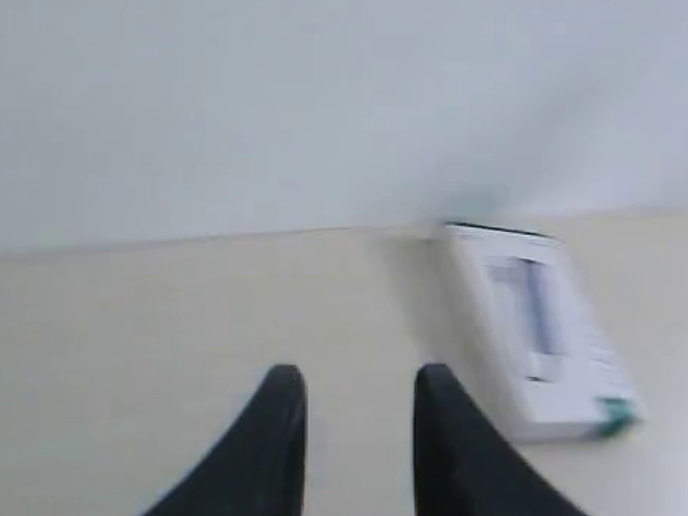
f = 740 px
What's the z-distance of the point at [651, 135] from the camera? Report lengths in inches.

Somewhere near 23.1 in.

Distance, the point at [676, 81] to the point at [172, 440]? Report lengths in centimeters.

Looks like 42.7 cm.

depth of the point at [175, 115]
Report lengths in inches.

Estimated at 15.8 in.

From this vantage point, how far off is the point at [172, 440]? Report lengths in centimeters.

41.3 cm, roughly.

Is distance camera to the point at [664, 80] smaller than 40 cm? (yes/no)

no

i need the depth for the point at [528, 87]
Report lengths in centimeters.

Roughly 48.0 cm.

